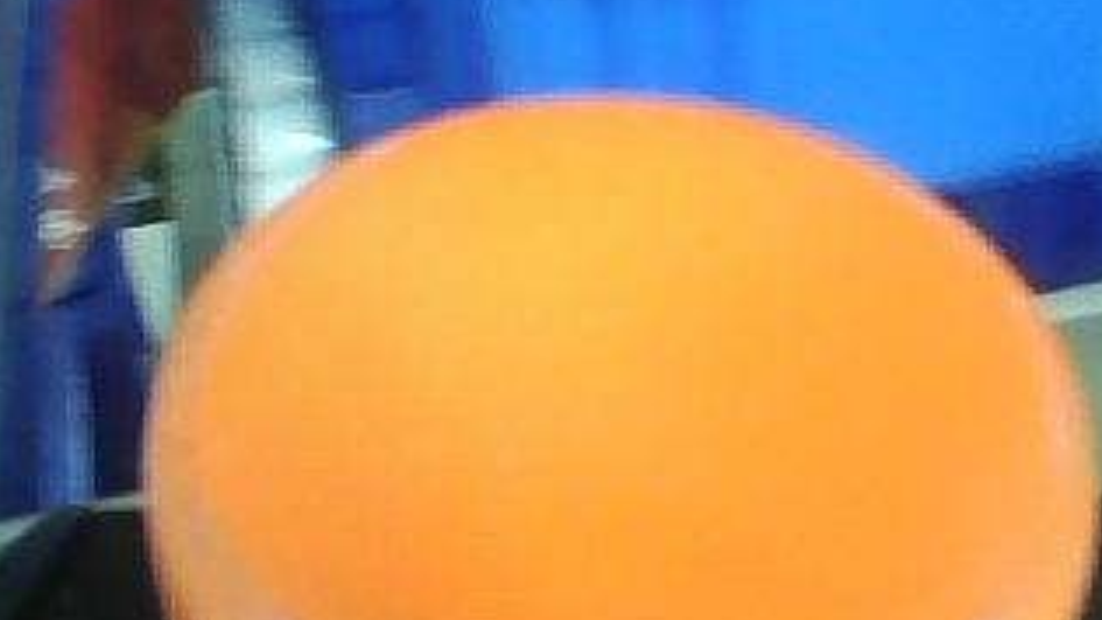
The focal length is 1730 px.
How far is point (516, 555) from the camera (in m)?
0.079
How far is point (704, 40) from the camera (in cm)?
38.9
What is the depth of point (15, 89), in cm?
46.7
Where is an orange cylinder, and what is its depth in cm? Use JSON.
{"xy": [627, 495], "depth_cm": 8.1}
